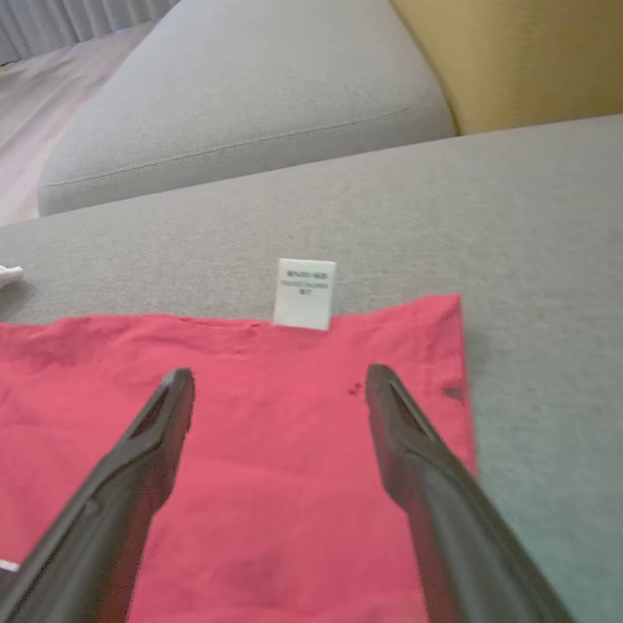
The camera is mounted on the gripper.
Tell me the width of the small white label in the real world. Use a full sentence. For the small white label, the width is 2.9 cm.
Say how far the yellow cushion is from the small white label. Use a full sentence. The Euclidean distance from the yellow cushion to the small white label measures 38.3 cm.
